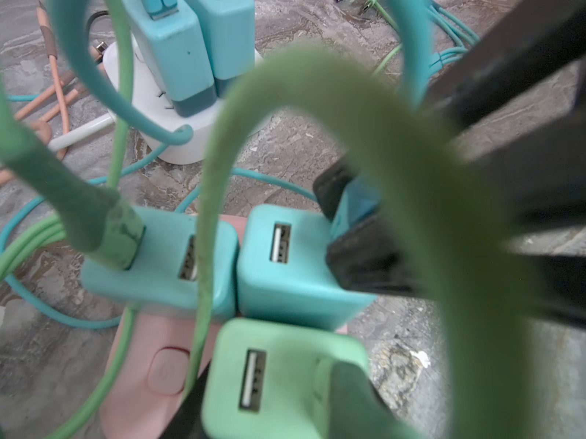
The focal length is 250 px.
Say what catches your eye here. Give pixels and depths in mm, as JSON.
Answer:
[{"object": "green charger", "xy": [278, 365], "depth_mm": 60}]

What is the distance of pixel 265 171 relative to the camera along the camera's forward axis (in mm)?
176

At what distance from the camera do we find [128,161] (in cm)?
16.4

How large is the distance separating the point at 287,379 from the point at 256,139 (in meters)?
0.160

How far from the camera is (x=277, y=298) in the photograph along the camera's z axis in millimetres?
68

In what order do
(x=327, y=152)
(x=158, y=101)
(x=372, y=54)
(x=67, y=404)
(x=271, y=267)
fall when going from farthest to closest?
(x=372, y=54) → (x=327, y=152) → (x=158, y=101) → (x=67, y=404) → (x=271, y=267)

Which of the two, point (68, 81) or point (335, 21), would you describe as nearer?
point (68, 81)

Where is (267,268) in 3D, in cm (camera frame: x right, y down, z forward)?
(-0.7, 1.2, 6.6)

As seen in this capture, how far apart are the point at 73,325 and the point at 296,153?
0.165 meters

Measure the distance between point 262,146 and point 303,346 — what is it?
14.9cm

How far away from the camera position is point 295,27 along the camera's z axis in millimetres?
250

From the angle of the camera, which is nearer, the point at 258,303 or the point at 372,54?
the point at 258,303

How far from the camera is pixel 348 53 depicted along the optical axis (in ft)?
0.804

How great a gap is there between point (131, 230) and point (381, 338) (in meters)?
0.136

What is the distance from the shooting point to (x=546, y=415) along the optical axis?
0.452 feet

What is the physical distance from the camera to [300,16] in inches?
10.20

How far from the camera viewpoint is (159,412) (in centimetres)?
8.8

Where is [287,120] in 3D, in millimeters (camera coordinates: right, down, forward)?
(-5, -73, 199)
